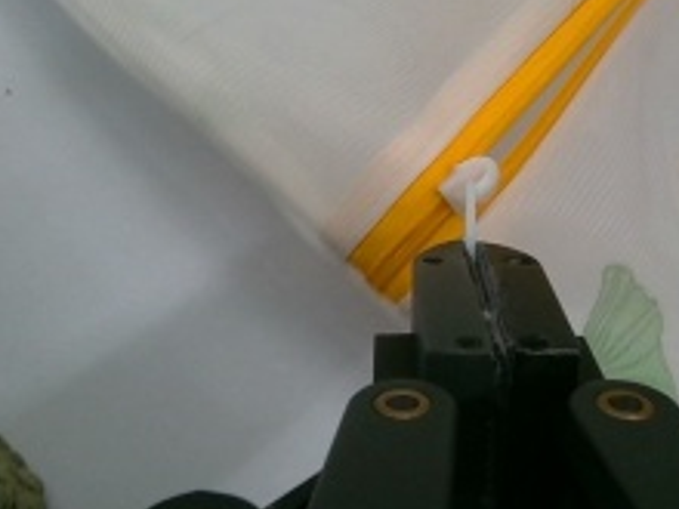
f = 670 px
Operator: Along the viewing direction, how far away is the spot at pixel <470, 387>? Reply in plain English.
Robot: The depth is 8.1 cm.
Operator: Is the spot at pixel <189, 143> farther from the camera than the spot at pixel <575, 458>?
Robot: yep
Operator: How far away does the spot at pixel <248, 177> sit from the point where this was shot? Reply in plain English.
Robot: Around 15.2 cm.
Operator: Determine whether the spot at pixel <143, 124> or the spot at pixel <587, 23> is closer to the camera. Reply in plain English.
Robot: The spot at pixel <143, 124>, I think.
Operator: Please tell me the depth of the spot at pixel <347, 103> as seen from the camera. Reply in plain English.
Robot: Approximately 16.4 cm.
